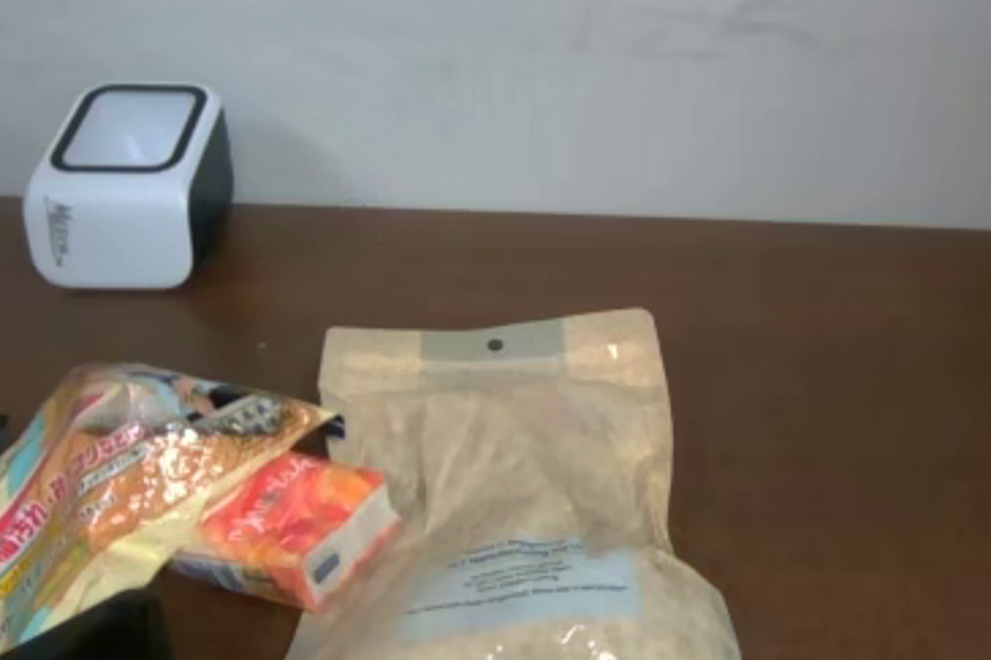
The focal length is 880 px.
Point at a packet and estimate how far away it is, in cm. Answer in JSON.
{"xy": [308, 520], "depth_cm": 30.0}
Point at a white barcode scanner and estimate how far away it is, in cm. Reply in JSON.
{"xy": [126, 199], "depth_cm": 48.4}
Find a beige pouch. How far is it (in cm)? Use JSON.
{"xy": [525, 636], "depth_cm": 26.4}
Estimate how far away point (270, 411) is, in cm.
33.1
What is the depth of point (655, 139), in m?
0.615
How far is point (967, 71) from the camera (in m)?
0.593
